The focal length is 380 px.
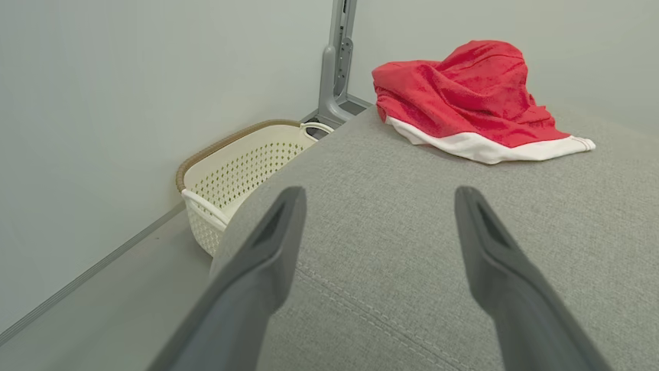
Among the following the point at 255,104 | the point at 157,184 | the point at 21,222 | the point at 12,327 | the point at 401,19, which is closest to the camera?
the point at 21,222

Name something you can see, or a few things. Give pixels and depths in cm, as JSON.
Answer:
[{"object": "garment", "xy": [472, 97], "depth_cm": 36.8}]

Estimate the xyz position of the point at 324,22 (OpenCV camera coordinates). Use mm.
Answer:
(-10, -377, 854)

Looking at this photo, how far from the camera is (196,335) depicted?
6.5cm

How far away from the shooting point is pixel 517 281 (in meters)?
0.070

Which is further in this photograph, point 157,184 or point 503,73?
point 157,184

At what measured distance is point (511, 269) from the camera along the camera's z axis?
73 mm

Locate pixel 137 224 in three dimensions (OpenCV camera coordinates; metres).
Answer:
(-0.294, 0.060, 0.604)

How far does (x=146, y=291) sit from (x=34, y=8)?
1.244 ft

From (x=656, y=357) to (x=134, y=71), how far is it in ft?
1.968

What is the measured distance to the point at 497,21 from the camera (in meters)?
0.788

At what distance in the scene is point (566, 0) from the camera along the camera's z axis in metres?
0.694

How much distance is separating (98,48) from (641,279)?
0.585 metres

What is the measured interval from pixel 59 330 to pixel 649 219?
2.271 feet

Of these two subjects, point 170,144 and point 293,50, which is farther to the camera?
point 293,50

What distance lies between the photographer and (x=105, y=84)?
0.471 meters

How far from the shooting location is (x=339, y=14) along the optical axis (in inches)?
35.21

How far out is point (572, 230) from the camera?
0.960ft
